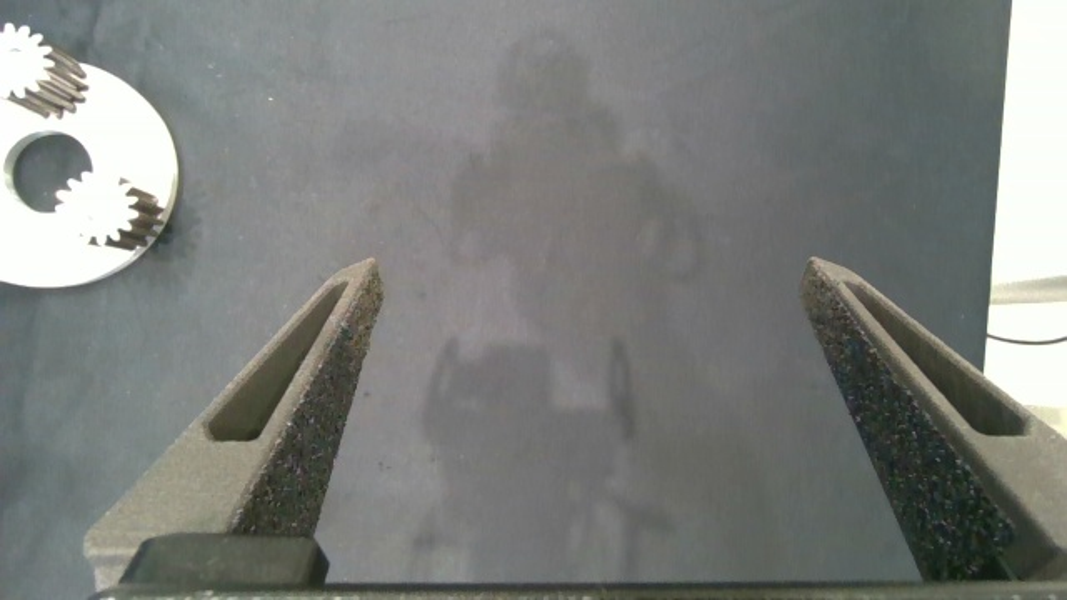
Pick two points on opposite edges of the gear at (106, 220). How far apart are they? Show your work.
Physical span ≈ 3.7 cm
Edges: (101, 244), (116, 179)
Apparent span = √((116 - 101)² + (244 - 179)²) = 67 px
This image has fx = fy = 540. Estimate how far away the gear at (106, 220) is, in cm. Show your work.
Distance = focal length · physical span / apparent span = 540 · 3.7 / 67 = 29.8 cm
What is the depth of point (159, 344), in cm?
32.8
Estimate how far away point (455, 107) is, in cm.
35.0
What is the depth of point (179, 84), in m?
0.337
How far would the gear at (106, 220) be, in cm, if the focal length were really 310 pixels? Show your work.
Distance = focal length · physical span / apparent span = 310 · 3.7 / 67 = 17.1 cm
